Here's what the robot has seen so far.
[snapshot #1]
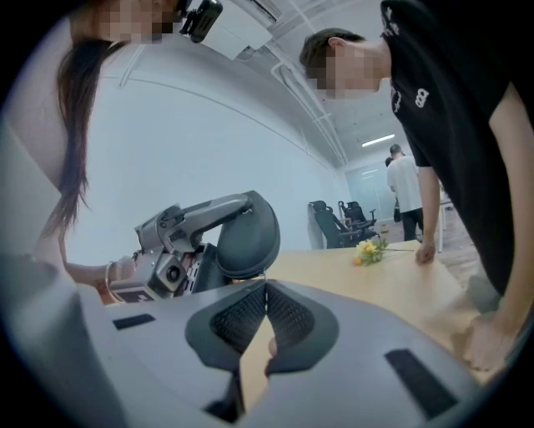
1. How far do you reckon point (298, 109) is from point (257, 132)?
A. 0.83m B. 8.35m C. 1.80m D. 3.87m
C.
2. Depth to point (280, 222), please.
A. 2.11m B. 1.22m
B.
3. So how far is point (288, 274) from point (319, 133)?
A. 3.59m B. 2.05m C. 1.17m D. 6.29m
A.
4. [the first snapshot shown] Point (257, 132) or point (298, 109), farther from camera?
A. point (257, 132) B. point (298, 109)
B.
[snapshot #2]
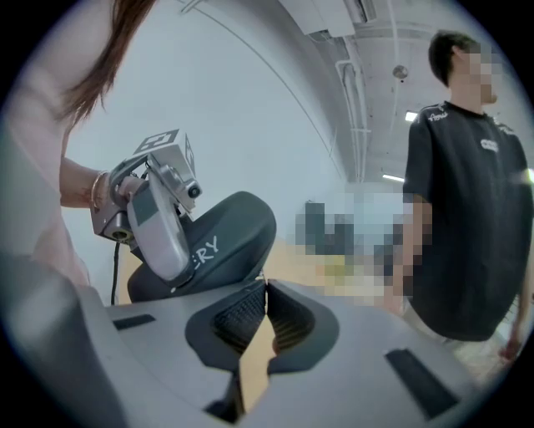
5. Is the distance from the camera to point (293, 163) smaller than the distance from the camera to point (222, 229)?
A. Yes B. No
B.
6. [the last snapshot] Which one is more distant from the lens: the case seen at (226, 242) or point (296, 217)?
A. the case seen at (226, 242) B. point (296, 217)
B.
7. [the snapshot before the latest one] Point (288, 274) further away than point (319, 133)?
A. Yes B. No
B.
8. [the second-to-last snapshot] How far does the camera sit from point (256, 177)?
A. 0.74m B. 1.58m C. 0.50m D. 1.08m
D.
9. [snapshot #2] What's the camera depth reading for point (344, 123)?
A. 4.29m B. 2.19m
B.
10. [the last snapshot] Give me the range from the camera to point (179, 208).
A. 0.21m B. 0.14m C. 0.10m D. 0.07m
B.
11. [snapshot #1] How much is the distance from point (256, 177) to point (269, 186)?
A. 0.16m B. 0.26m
A.
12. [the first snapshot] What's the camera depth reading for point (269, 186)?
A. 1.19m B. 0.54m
A.
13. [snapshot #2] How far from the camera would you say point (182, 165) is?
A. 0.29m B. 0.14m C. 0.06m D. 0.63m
B.
